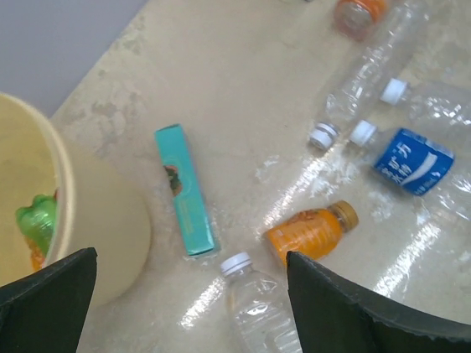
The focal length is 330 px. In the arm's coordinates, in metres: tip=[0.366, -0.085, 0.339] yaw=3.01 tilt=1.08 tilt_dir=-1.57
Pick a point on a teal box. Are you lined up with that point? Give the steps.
Teal box: pixel (194, 222)
Going straight down, the gripper lands at: (250, 271)
Error right in the picture: about -0.073 m
Error up in the picture: about 0.064 m
Picture right, in the arm's axes = (cos(yaw), sin(yaw)) = (cos(3.01), sin(3.01)) = (-0.991, 0.131)
Picture up, in the arm's axes = (-sin(yaw), cos(yaw)) = (-0.131, -0.991)
Move = error right * picture right + error up * picture up = -0.073 * (-0.991, 0.131) + 0.064 * (-0.131, -0.991) = (0.064, -0.073) m
Target = tip + move = (0.366, -0.085) + (0.064, -0.073) = (0.430, -0.158) m
Length of the move = sqrt(0.064^2 + (-0.073)^2) = 0.097 m
Lined up (within 0.02 m)? 0.097 >= 0.02, so no
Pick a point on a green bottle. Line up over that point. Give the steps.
Green bottle: pixel (36, 220)
Going straight down, the gripper lands at: (250, 271)
Error right in the picture: about -0.257 m
Error up in the picture: about 0.060 m
Picture right, in the arm's axes = (cos(yaw), sin(yaw)) = (cos(3.01), sin(3.01)) = (-0.991, 0.131)
Picture up, in the arm's axes = (-sin(yaw), cos(yaw)) = (-0.131, -0.991)
Move = error right * picture right + error up * picture up = -0.257 * (-0.991, 0.131) + 0.060 * (-0.131, -0.991) = (0.247, -0.093) m
Target = tip + move = (0.366, -0.085) + (0.247, -0.093) = (0.613, -0.178) m
Length of the move = sqrt(0.247^2 + (-0.093)^2) = 0.264 m
Lined up to begin with (within 0.02 m)? 0.264 >= 0.02, so no
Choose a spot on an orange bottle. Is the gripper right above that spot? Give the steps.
Orange bottle: pixel (313, 232)
Going straight down, the gripper lands at: (250, 271)
Error right in the picture: about 0.078 m
Error up in the picture: about 0.046 m
Picture right, in the arm's axes = (cos(yaw), sin(yaw)) = (cos(3.01), sin(3.01)) = (-0.991, 0.131)
Picture up, in the arm's axes = (-sin(yaw), cos(yaw)) = (-0.131, -0.991)
Move = error right * picture right + error up * picture up = 0.078 * (-0.991, 0.131) + 0.046 * (-0.131, -0.991) = (-0.083, -0.035) m
Target = tip + move = (0.366, -0.085) + (-0.083, -0.035) = (0.283, -0.120) m
Length of the move = sqrt((-0.083)^2 + (-0.035)^2) = 0.090 m
Lined up (within 0.02 m)? 0.090 >= 0.02, so no
